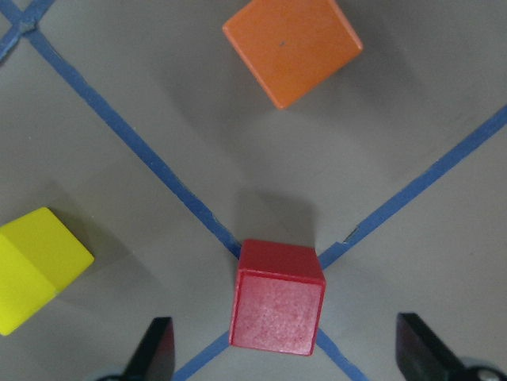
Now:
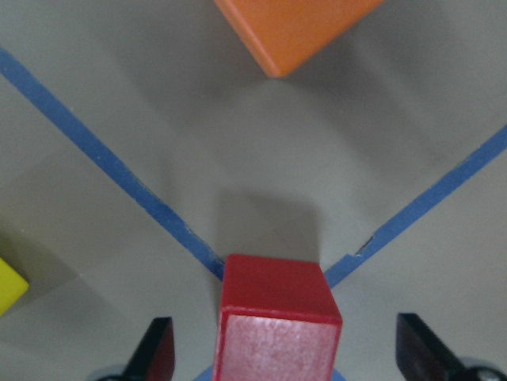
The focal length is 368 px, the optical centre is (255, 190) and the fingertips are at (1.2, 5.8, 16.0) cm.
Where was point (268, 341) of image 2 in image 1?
[271, 296]
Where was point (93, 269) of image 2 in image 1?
[142, 248]
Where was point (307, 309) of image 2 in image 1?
[300, 273]
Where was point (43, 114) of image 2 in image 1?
[114, 131]
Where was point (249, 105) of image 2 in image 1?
[262, 127]
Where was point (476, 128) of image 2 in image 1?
[434, 146]
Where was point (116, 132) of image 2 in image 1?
[165, 145]
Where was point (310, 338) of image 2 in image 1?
[301, 295]
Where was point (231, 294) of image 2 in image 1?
[246, 261]
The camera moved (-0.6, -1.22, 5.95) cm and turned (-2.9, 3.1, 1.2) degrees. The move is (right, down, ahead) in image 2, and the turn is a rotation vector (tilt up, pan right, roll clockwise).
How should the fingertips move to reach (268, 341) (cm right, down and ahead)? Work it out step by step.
Match in image 1: (271, 296)
Lens distortion: small
Without the rotation = (271, 296) rotated by (2.9, -3.1, -1.2) degrees = (253, 276)
Parallax in y = 276 - 341 = -65 px
Pixels from centre = 276 - 190 = 86 px
Depth = (focal length · move down - pixels from centre · move ahead) / parallax = (368 · (-1.22) - 86 · 5.95) / (-65) = (-448.96 - 511.7) / (-65) = -960.66 / (-65) = 14.8 cm
Right of the camera = (x - centre x) · depth / focal length = (268 - 255) · 14.8 / 368 = 0.5 cm
Down from the camera = (y - centre y) · depth / focal length = (341 - 190) · 14.8 / 368 = 6.1 cm
From the fingertips = (right, down, depth) - fingertips = (0.5, 6.1, 14.8) - (1.2, 5.8, 16.0) = (-0.7, 0.3, -1.2) cm
Would closing now pinch that exact spot? yes
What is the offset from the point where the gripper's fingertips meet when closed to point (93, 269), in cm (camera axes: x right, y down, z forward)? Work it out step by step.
Match in image 1: (142, 248)
Lens distortion: small
Without the rotation = (142, 248) rotated by (2.9, -3.1, -1.2) degrees = (122, 233)
Parallax in y = 233 - 269 = -36 px
Pixels from centre = 233 - 190 = 43 px
Depth = (focal length · move down - pixels from centre · move ahead) / parallax = (368 · (-1.22) - 43 · 5.95) / (-36) = (-448.96 - 255.85) / (-36) = -704.81 / (-36) = 19.6 cm
Right of the camera = (x - centre x) · depth / focal length = (93 - 255) · 19.6 / 368 = -8.6 cm
Down from the camera = (y - centre y) · depth / focal length = (269 - 190) · 19.6 / 368 = 4.2 cm
From the fingertips = (right, down, depth) - fingertips = (-8.6, 4.2, 19.6) - (1.2, 5.8, 16.0) = (-9.8, -1.6, 3.6) cm
Would closing now pinch that exact spot? no
